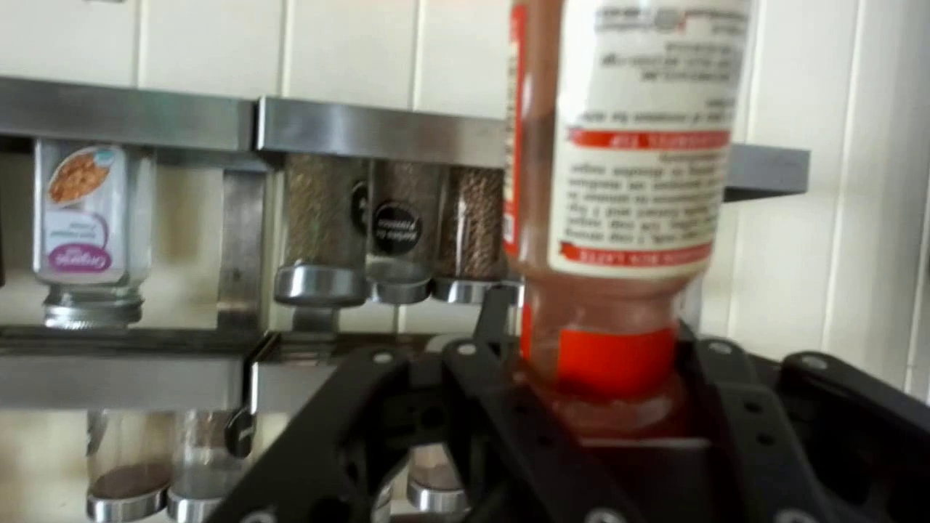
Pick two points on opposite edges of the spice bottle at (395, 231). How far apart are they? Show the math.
Physical span: about 3.7 cm
Edges: (369, 228), (437, 237)
Span in the image = sqrt((437 - 369)^2 + (237 - 228)^2) = 69 px
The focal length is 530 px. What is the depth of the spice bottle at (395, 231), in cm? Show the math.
Depth = focal length * physical span / span in the image = 530 * 3.7 / 69 = 28.4 cm
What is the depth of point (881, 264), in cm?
44.7
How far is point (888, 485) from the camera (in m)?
0.100
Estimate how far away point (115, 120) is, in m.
0.238
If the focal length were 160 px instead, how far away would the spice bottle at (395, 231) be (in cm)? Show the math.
Depth = focal length * physical span / span in the image = 160 * 3.7 / 69 = 8.6 cm
